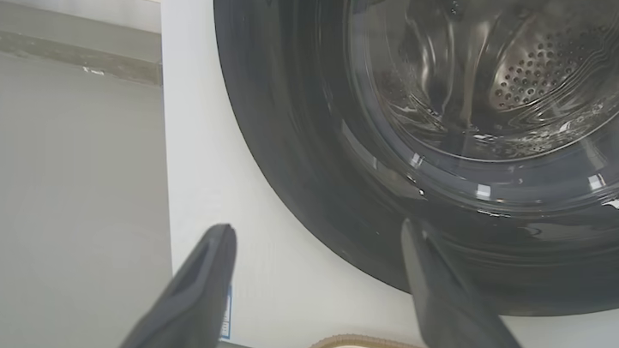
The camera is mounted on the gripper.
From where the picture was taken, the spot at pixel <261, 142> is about 13.6 in away.
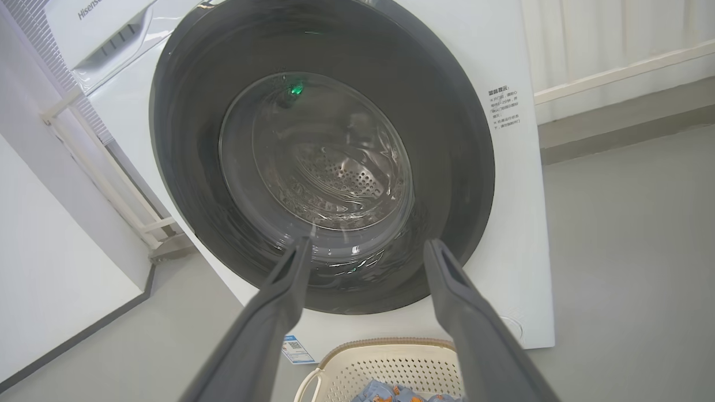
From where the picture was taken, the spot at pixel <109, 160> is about 58.9 in away.
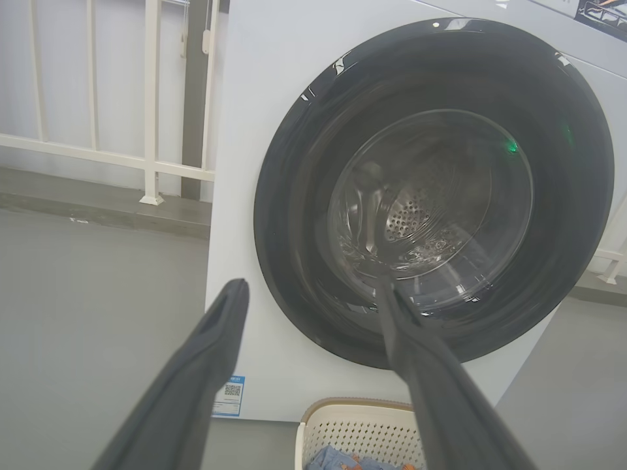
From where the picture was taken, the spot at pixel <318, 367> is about 21.3 in away.
